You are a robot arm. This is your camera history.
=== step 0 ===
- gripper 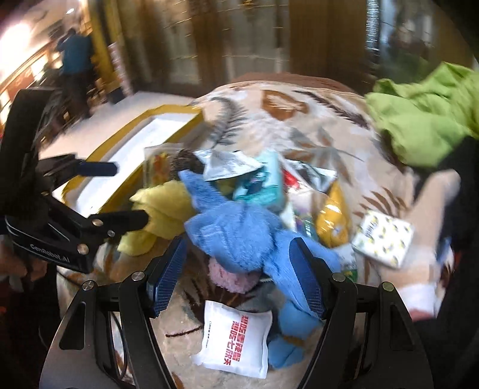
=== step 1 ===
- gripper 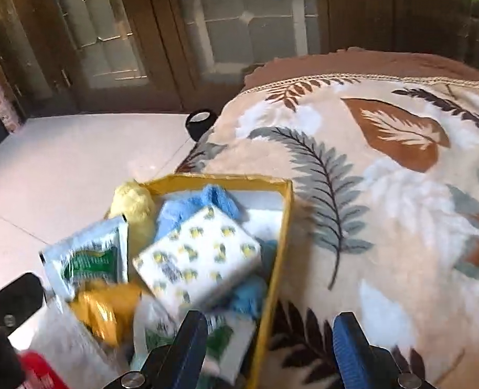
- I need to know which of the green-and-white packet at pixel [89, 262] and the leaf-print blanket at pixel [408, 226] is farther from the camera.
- The leaf-print blanket
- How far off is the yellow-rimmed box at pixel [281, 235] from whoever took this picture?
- 238 millimetres
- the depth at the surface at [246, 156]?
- 381 millimetres
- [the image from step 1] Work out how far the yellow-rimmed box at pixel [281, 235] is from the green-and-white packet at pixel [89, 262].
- 148 millimetres
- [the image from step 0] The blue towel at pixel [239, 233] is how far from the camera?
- 143 millimetres
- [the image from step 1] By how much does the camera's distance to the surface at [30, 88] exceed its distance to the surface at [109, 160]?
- 606 millimetres
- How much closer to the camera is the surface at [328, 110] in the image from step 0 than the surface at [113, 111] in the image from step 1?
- 1287 millimetres
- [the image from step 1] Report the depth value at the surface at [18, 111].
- 2045 millimetres
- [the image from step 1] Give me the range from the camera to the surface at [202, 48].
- 1172 millimetres
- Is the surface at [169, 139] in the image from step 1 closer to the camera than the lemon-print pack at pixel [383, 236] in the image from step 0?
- No
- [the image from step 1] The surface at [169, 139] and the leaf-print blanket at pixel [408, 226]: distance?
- 1136 millimetres
